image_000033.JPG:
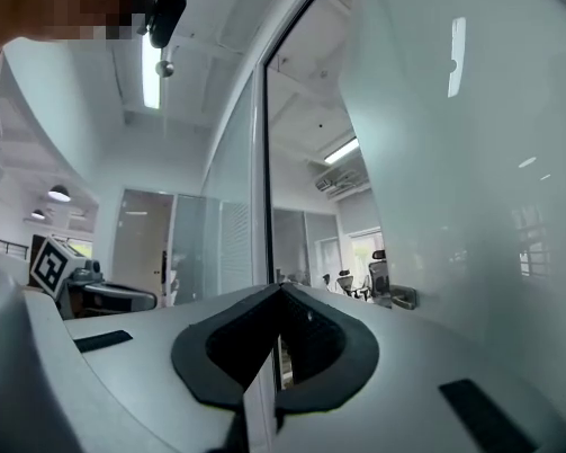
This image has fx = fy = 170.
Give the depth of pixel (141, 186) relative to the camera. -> 2.09 meters
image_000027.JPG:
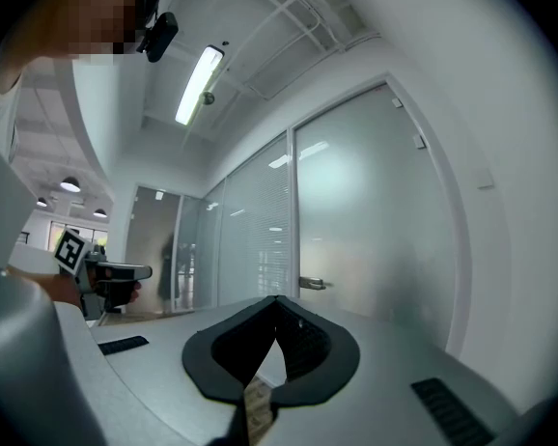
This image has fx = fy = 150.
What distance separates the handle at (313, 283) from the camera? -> 0.84 meters
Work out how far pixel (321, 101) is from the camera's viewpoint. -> 0.96 meters
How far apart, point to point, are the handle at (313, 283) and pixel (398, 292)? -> 0.46 meters
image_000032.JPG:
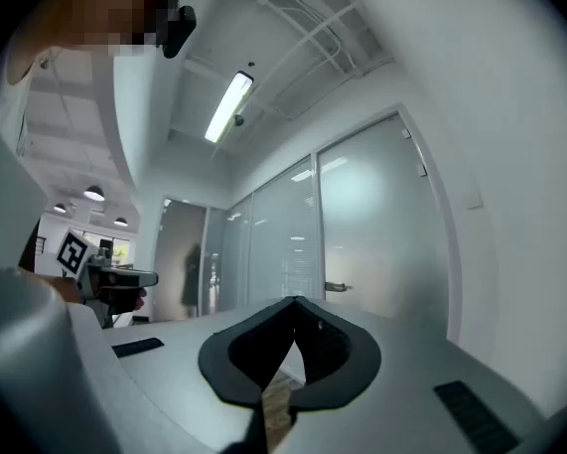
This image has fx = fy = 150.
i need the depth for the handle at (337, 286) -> 1.02 meters
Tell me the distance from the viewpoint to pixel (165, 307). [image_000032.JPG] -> 2.04 meters
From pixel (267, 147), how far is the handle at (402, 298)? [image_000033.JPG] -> 0.79 meters
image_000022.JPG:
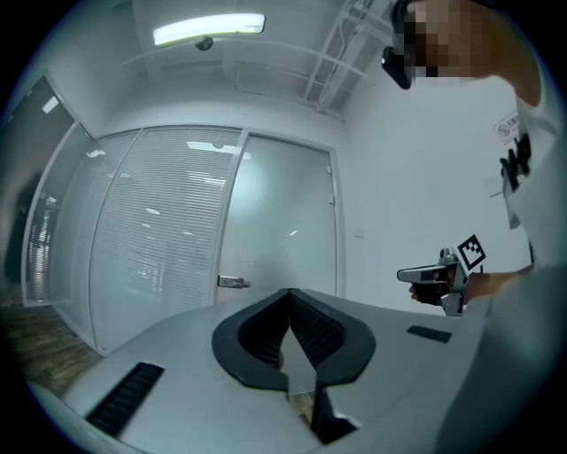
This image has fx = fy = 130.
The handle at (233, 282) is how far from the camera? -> 0.79 meters
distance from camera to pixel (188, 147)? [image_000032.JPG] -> 2.63 meters
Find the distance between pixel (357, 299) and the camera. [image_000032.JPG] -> 0.89 meters
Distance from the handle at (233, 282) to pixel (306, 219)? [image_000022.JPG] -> 0.68 meters
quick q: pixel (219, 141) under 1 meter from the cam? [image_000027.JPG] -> No
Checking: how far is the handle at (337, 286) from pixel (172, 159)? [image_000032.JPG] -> 3.43 meters
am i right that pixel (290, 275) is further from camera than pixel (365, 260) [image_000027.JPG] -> Yes
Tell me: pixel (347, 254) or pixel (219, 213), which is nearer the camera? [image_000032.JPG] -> Pixel (347, 254)
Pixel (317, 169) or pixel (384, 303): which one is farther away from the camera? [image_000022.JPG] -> Pixel (317, 169)
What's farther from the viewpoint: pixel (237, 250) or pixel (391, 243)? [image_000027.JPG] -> Pixel (237, 250)
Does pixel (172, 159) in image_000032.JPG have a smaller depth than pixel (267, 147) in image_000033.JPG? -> No
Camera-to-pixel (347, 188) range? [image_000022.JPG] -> 1.15 meters
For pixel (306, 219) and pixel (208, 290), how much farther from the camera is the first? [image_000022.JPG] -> 0.29 meters
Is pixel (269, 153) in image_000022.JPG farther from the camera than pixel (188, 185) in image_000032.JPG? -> No
